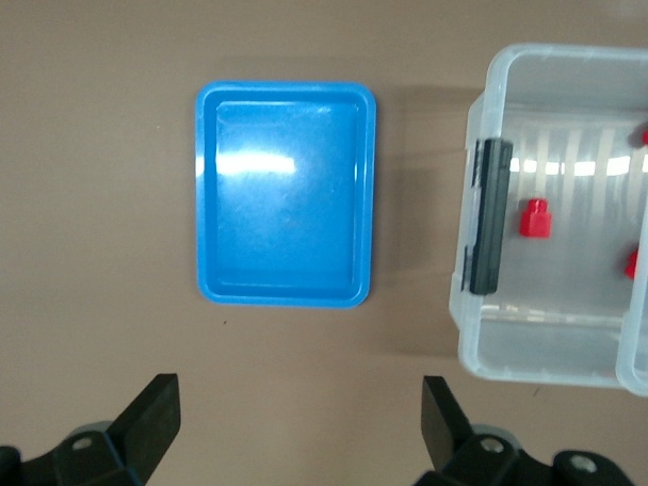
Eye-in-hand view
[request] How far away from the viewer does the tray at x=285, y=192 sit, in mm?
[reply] about 638 millimetres
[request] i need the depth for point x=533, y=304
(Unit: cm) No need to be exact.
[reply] about 64 centimetres
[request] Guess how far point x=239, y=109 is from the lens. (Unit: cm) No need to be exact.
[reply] about 62 centimetres
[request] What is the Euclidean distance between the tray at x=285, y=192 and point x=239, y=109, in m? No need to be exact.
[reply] about 0.14 metres
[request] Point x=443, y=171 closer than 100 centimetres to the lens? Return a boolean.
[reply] true
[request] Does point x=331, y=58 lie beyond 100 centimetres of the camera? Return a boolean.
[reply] false
